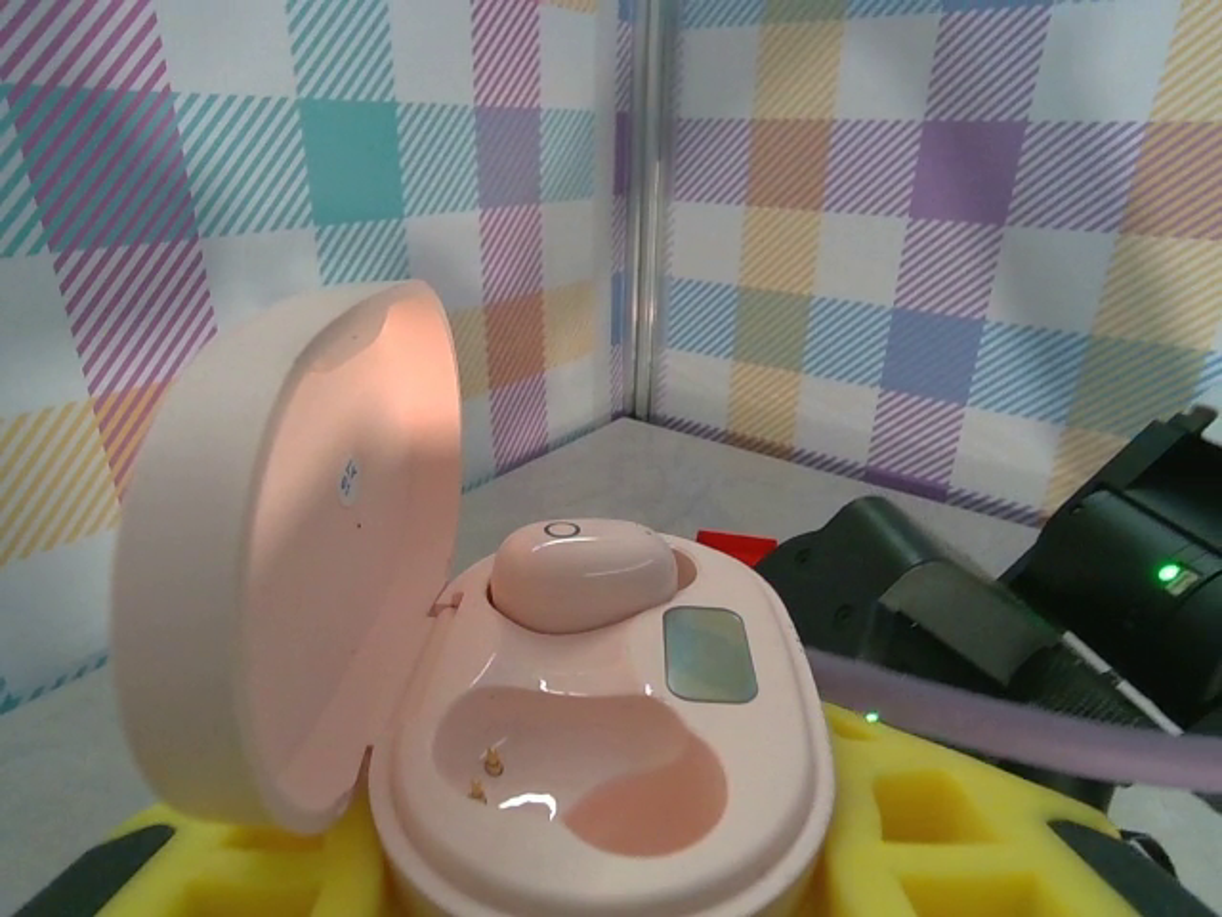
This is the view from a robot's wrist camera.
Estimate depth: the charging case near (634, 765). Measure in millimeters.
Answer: about 62 mm
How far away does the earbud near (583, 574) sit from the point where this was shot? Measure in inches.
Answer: about 3.1 in
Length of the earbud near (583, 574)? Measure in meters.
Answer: about 0.020 m
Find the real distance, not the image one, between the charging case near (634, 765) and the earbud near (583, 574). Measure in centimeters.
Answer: about 2.2 cm
